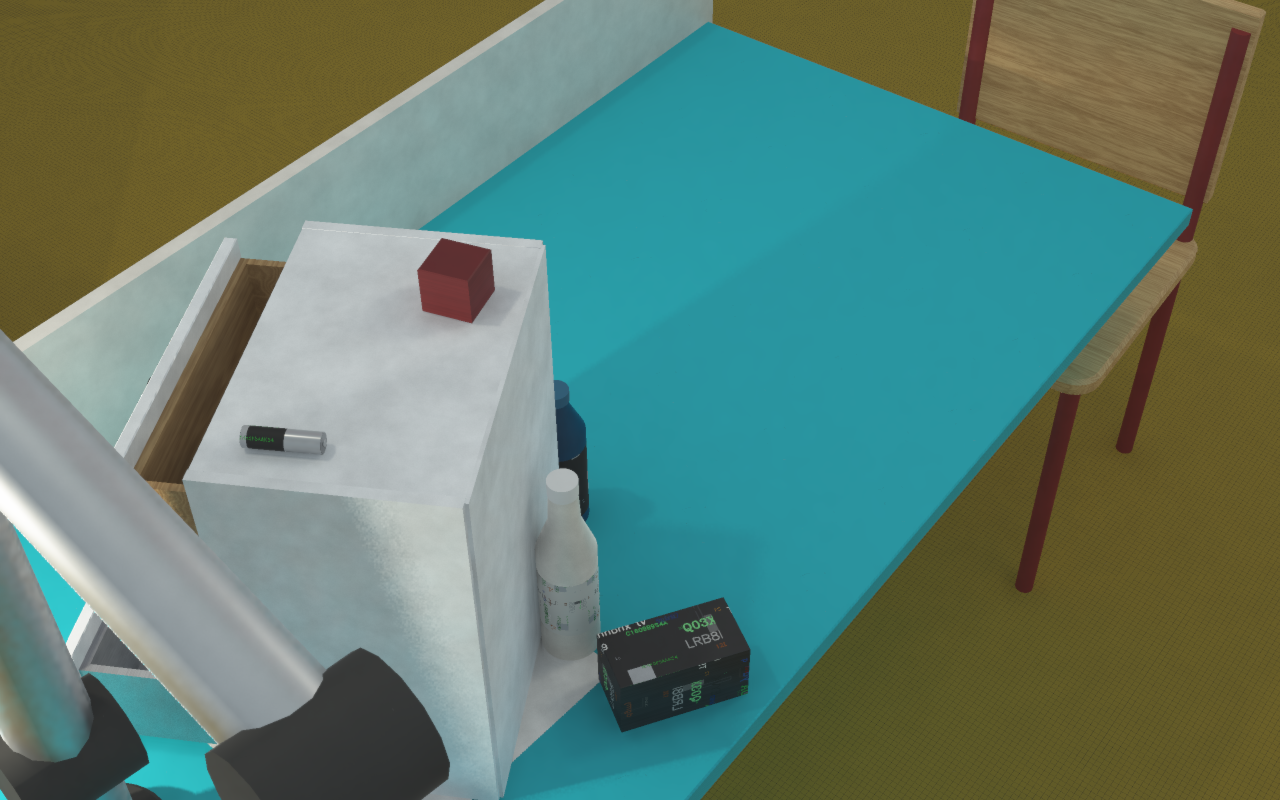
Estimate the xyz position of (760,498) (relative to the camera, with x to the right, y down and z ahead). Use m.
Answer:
(0.132, 0.108, 1.791)

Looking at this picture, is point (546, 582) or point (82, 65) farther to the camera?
point (82, 65)

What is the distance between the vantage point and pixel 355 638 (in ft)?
4.495

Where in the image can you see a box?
[673,664]

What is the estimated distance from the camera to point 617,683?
1527 mm

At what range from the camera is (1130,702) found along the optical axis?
95.59 inches

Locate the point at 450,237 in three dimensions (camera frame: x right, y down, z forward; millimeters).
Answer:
(-172, -147, 1476)

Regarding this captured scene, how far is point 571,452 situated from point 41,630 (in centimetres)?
59.3

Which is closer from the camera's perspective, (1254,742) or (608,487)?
(608,487)

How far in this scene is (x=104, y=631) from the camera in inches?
60.18

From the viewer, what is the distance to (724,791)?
2.323m

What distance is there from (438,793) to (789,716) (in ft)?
3.245

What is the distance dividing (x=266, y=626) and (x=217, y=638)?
3.0cm

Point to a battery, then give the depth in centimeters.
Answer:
(283, 439), 126.9 centimeters

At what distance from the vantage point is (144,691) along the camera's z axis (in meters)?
1.506

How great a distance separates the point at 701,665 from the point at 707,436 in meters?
0.383

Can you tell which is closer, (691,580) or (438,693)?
(438,693)

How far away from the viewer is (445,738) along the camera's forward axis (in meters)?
1.455

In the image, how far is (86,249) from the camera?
3.229m
